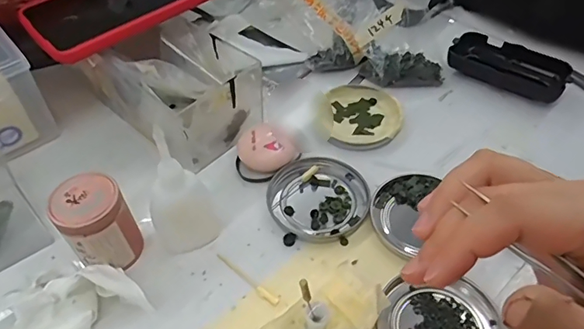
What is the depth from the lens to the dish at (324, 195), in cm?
36.9
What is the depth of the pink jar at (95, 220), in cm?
32.2
